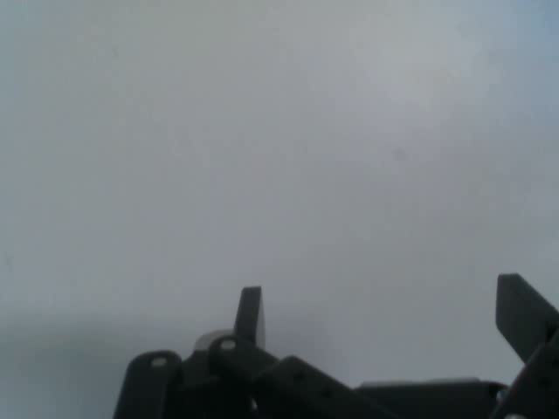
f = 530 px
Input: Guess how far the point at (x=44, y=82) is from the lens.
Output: About 0.346m.
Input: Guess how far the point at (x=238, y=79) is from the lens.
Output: About 0.354m.
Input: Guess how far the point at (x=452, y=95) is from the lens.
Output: About 0.364m.
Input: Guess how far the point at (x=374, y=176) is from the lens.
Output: About 0.364m.
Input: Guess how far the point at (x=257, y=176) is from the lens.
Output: About 0.359m.
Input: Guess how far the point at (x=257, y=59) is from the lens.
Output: About 0.354m.
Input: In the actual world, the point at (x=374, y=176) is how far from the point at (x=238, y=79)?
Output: About 0.114m.
